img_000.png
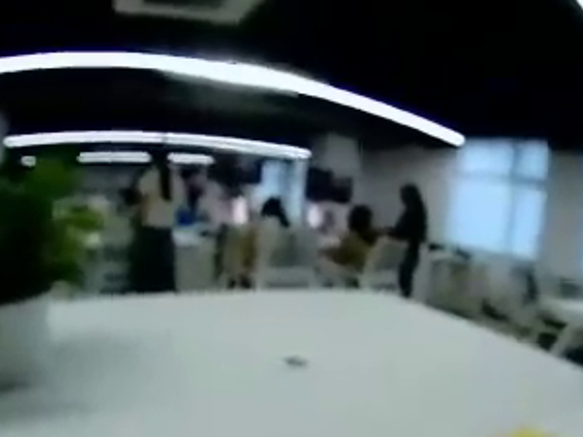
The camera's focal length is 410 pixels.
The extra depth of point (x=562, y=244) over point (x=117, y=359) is 11.0 ft.
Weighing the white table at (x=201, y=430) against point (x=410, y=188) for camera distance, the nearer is the white table at (x=201, y=430).
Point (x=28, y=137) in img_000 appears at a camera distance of 16.7 ft.
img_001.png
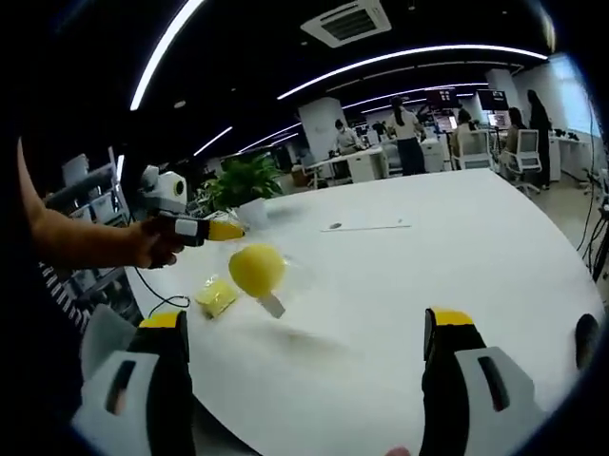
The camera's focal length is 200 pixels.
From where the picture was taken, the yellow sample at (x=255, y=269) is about 0.8 ft away.
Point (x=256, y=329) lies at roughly 1.1 ft from the camera.
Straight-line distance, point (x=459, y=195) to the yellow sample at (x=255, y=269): 2.3 ft.
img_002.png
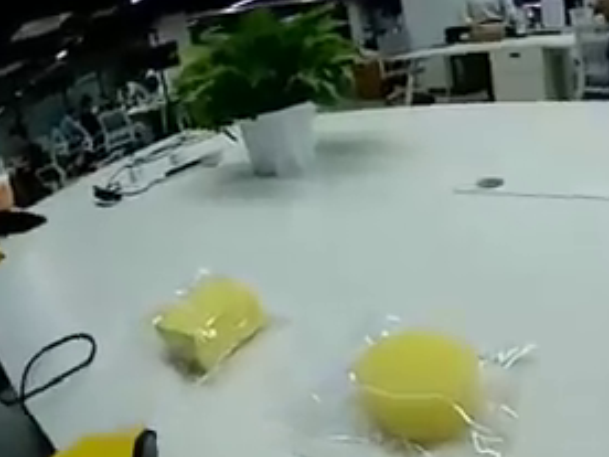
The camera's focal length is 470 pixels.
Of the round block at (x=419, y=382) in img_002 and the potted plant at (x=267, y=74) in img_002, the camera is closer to the round block.
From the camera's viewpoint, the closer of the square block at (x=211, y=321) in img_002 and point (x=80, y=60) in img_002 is the square block at (x=211, y=321) in img_002.
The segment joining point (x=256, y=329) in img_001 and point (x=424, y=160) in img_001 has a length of 10.1 ft.
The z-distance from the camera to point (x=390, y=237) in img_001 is 1.5 ft.
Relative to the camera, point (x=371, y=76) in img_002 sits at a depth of 16.8 ft.
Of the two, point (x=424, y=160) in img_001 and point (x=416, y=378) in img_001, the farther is point (x=424, y=160) in img_001.
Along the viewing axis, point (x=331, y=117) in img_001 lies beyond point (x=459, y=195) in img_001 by 14.2 ft.
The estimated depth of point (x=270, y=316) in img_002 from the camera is 1.5 ft.
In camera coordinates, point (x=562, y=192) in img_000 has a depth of 13.3 ft.
